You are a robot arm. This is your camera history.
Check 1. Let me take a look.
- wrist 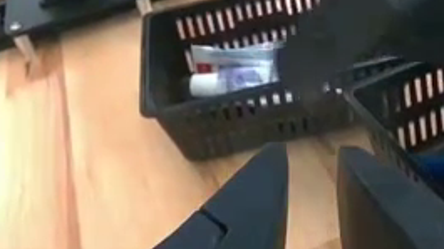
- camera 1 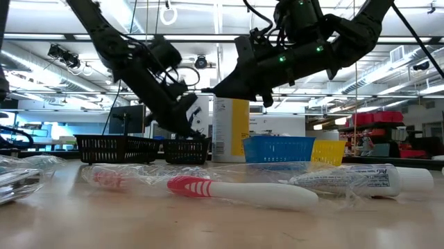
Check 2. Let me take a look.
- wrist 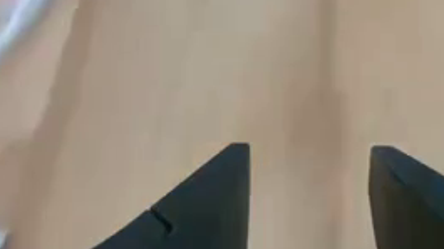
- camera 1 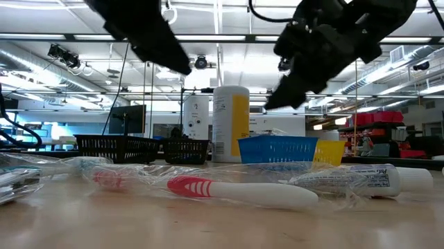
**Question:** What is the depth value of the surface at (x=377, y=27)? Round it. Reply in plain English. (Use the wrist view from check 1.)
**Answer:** In camera coordinates, the surface at (x=377, y=27) has a depth of 15 cm.

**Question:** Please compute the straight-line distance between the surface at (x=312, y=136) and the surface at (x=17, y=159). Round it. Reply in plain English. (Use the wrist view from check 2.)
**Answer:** The estimated distance from the surface at (x=17, y=159) to the surface at (x=312, y=136) is 13 cm.

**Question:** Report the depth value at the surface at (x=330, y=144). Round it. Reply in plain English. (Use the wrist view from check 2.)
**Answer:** The surface at (x=330, y=144) sits 22 cm from the camera.

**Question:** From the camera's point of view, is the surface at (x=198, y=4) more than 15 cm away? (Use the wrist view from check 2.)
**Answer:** yep

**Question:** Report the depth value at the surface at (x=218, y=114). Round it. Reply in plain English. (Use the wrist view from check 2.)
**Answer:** The estimated depth of the surface at (x=218, y=114) from the camera is 24 cm.

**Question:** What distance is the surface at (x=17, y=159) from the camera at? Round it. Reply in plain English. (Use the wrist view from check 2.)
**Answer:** The distance from the camera to the surface at (x=17, y=159) is 26 cm.

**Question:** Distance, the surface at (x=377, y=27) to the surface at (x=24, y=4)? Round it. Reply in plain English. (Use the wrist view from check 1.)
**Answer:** The distance of the surface at (x=377, y=27) from the surface at (x=24, y=4) is about 41 cm.

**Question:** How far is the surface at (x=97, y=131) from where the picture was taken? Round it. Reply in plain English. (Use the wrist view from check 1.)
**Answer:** The photo places the surface at (x=97, y=131) at a depth of 37 cm.

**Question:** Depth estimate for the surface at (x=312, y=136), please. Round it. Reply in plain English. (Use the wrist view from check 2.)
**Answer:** The surface at (x=312, y=136) appears at a camera distance of 23 cm.

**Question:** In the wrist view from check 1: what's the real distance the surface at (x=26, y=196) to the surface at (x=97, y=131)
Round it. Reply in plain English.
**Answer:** The vector from the surface at (x=26, y=196) to the surface at (x=97, y=131) has a length of 6 cm.

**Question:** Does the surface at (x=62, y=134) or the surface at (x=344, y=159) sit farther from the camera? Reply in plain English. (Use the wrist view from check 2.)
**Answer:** Given the surface at (x=62, y=134) and the surface at (x=344, y=159), the farther one from the lens is the surface at (x=62, y=134).

